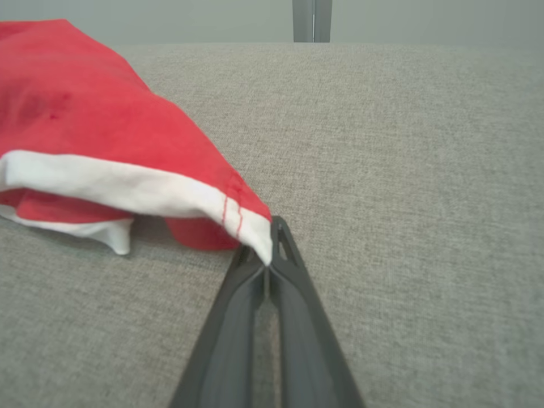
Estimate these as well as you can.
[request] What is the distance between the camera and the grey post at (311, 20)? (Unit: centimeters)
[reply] That's 49.4 centimeters.
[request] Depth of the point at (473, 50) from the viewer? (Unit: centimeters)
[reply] Looks like 20.2 centimeters.
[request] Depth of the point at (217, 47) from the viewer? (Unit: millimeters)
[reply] 249 millimeters, roughly.
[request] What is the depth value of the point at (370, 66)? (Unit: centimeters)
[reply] The camera is 19.4 centimeters from the point at (370, 66).
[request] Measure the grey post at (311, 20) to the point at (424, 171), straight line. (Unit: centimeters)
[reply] I get 48.5 centimeters.
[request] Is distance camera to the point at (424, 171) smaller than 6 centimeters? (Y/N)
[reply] N
